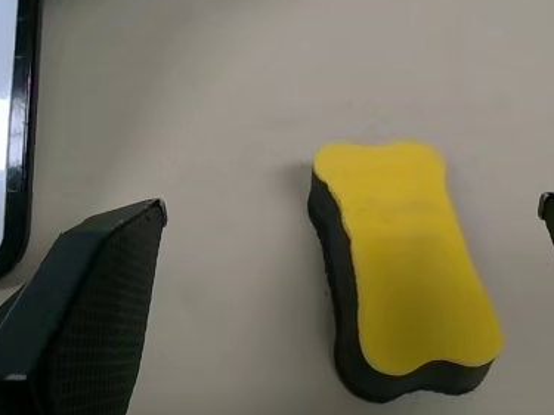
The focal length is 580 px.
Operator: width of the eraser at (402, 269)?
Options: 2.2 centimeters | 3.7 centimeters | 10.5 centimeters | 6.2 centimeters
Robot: 3.7 centimeters
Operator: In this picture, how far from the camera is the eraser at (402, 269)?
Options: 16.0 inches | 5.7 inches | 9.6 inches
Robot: 5.7 inches
